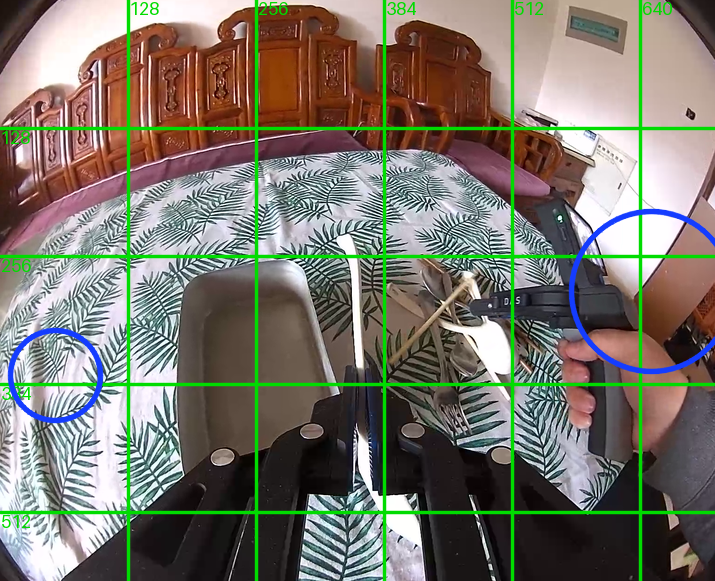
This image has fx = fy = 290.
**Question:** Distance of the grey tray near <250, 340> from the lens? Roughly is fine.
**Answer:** 27 cm.

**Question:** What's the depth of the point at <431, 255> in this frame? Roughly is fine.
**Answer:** About 40 cm from the camera.

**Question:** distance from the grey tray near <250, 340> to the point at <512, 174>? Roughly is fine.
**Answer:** roughly 118 cm

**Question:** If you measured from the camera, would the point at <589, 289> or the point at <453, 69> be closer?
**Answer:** That would be the point at <589, 289>.

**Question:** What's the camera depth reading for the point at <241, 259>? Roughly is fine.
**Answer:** About 35 cm from the camera.

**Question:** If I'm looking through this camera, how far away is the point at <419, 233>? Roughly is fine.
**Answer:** 43 cm or so.

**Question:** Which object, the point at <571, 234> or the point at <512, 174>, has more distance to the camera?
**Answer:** The point at <512, 174> is further.

